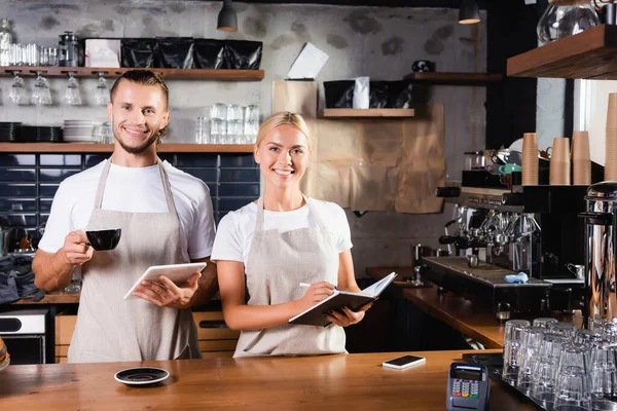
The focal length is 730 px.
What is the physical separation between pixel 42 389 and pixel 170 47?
3.57 metres

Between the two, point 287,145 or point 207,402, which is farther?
point 287,145

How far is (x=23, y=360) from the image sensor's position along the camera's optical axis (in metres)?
4.24

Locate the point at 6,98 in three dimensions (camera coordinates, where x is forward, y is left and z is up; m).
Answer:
(5.34, 2.20, 0.78)

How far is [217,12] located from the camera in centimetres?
548

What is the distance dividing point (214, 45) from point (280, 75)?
60 cm

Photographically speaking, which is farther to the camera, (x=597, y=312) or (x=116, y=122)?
(x=116, y=122)

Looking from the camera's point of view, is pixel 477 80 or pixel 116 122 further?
pixel 477 80

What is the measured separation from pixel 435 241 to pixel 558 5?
412cm

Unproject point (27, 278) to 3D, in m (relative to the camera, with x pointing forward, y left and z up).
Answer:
(4.40, 1.69, -0.44)

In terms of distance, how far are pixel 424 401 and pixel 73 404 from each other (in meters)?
0.93

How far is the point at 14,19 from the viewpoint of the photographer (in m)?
5.30

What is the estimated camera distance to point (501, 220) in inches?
151

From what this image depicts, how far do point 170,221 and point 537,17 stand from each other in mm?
3285

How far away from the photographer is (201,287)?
108 inches

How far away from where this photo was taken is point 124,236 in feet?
9.18

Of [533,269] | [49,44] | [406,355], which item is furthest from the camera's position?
[49,44]

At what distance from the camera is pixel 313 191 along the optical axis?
225 inches

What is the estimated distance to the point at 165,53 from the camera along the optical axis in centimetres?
521

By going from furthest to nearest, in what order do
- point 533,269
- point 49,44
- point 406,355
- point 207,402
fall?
point 49,44 → point 533,269 → point 406,355 → point 207,402

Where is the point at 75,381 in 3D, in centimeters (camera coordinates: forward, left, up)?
(213, 68, -51)

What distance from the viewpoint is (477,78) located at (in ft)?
18.3

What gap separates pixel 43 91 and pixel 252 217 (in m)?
3.07
